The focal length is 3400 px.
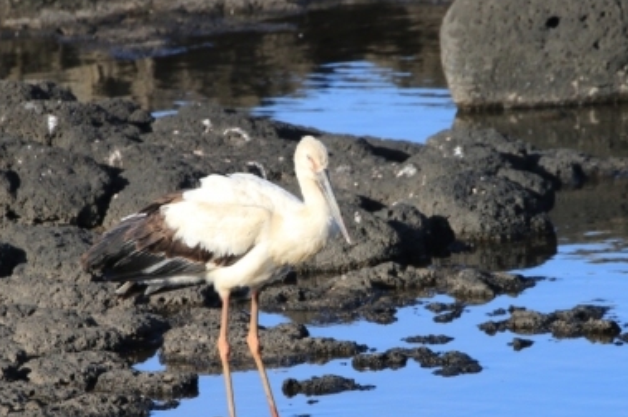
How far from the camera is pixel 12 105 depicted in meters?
30.2

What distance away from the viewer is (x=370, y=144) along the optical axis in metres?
30.6

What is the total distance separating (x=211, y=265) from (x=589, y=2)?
58.6 ft

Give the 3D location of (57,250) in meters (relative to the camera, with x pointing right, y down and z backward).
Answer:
(-1.83, 0.30, -24.29)

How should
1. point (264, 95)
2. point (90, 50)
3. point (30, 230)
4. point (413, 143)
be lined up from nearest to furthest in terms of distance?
point (30, 230) < point (413, 143) < point (264, 95) < point (90, 50)

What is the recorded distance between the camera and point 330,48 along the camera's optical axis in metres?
47.8

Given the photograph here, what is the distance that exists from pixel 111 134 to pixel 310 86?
12.0 metres

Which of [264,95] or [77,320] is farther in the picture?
[264,95]

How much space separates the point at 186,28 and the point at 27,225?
2542 cm

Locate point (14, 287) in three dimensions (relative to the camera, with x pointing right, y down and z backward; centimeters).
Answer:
(-206, 54, -2340)

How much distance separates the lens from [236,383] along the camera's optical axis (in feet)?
67.0

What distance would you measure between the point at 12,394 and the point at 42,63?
28.4 metres

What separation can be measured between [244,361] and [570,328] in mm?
2250

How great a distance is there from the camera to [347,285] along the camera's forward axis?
78.9 ft

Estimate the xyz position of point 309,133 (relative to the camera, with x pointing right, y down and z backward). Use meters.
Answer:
(-0.05, -0.71, -32.00)

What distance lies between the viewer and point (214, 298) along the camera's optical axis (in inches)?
942

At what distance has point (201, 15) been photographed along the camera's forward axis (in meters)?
52.4

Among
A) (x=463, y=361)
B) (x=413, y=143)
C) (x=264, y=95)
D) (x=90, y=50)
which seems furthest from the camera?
(x=90, y=50)

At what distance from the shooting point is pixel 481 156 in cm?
2912

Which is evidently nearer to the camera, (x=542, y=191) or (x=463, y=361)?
(x=463, y=361)

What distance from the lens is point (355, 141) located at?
29.8 meters

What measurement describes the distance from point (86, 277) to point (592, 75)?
14421 mm

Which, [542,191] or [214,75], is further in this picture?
[214,75]
